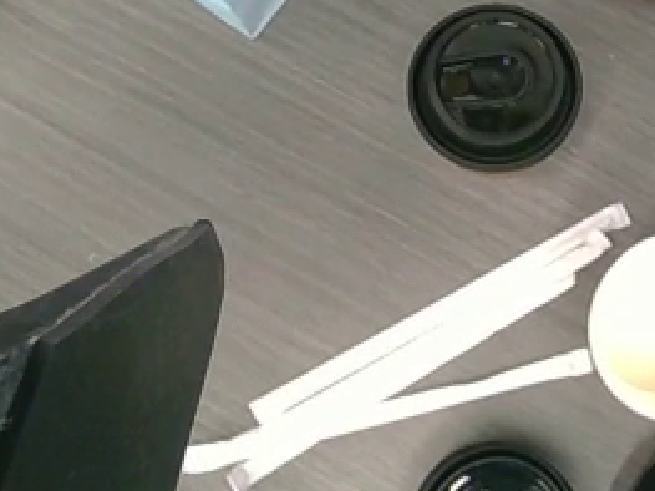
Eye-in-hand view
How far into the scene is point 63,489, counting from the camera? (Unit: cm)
Around 10.9 cm.
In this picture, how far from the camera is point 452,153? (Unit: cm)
I'd say 48.7 cm.
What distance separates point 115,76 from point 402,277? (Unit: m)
0.216 m or so.
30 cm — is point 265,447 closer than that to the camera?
No
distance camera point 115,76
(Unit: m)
0.622 m from the camera.
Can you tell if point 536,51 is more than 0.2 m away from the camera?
Yes
